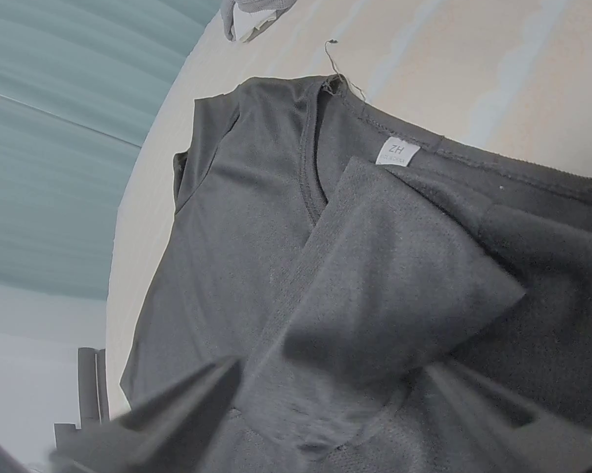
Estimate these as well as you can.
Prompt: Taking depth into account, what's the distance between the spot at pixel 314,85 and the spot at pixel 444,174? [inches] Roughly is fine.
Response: about 5 in

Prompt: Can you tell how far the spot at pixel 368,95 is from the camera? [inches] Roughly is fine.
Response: about 6 in

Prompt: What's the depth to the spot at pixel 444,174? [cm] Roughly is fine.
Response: about 10 cm

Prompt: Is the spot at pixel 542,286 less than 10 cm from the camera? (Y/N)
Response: Y

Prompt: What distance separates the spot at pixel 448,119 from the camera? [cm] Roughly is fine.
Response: about 10 cm

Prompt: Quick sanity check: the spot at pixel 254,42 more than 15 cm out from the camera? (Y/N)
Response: Y

